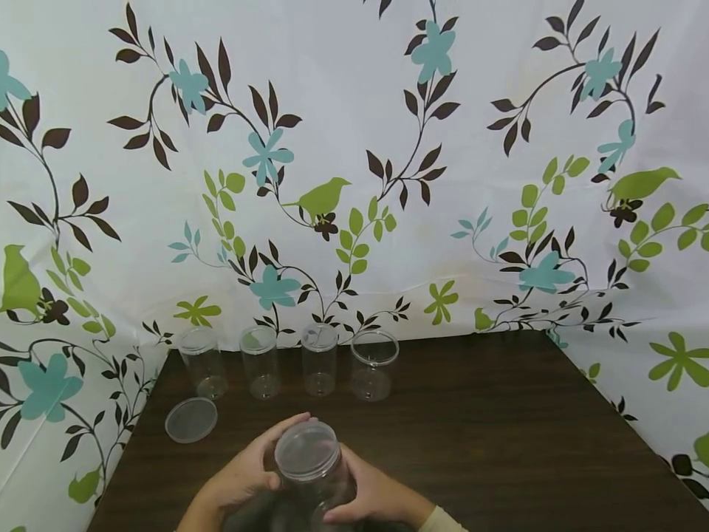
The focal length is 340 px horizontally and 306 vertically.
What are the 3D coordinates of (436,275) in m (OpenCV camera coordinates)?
(0.176, 0.022, 0.756)

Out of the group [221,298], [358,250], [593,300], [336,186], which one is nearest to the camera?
[336,186]

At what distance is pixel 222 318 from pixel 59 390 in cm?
34.2

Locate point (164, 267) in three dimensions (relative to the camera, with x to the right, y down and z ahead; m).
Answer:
(-0.343, 0.003, 0.580)

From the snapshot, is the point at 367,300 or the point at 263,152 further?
the point at 367,300

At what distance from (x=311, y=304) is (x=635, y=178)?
64.3cm

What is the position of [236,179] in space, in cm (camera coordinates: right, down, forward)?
(-18.6, -15.1, 51.6)

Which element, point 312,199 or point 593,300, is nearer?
point 312,199

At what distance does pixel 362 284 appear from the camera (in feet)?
2.32

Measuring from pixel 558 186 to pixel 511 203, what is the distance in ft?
0.25

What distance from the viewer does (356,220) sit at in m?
0.59

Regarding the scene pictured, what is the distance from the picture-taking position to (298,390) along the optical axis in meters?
0.77

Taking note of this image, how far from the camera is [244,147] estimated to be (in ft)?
1.60

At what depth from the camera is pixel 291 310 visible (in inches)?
28.76

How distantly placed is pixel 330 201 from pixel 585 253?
0.52 meters

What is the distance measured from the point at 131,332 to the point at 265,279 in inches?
10.44

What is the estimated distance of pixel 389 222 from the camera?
62.3cm

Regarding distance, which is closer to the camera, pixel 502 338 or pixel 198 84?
pixel 198 84

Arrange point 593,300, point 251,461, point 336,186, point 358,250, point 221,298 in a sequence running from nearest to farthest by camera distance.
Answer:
point 251,461, point 336,186, point 358,250, point 221,298, point 593,300

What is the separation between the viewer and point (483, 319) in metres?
0.90

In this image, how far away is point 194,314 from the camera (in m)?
0.73

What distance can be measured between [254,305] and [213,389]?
227 mm

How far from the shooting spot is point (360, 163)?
539 millimetres
